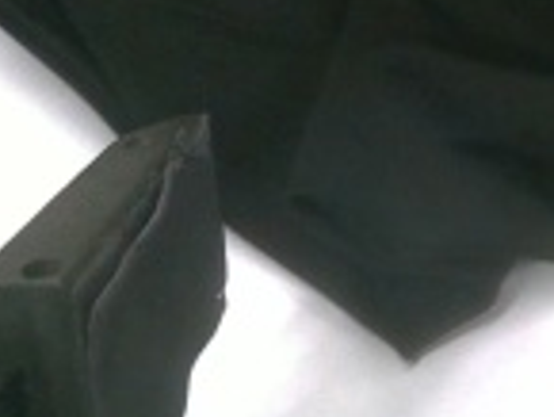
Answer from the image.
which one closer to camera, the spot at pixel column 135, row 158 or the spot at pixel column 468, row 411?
The spot at pixel column 135, row 158 is closer to the camera.
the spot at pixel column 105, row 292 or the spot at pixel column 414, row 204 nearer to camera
Closer: the spot at pixel column 105, row 292
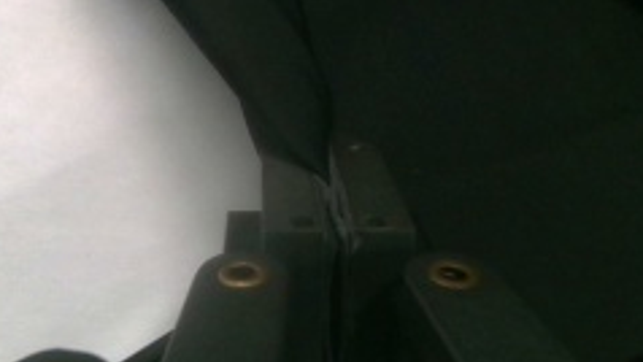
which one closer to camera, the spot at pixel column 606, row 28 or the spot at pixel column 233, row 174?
The spot at pixel column 233, row 174 is closer to the camera.
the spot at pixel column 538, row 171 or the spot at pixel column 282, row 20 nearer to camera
Closer: the spot at pixel column 282, row 20
